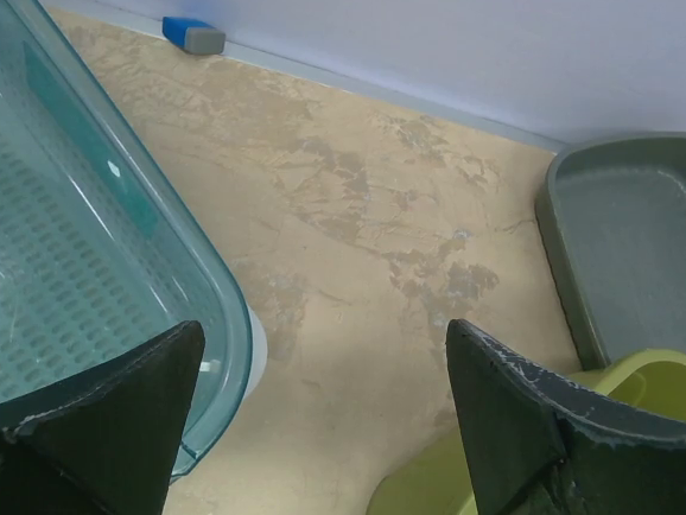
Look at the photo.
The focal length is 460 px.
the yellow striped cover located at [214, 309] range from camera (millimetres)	Yellow striped cover not found
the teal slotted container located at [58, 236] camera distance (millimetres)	366
